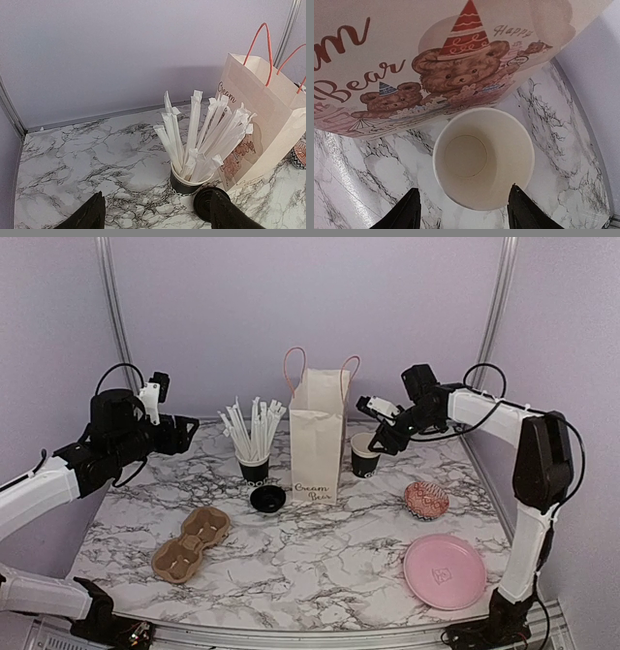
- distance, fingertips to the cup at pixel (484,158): 13 cm
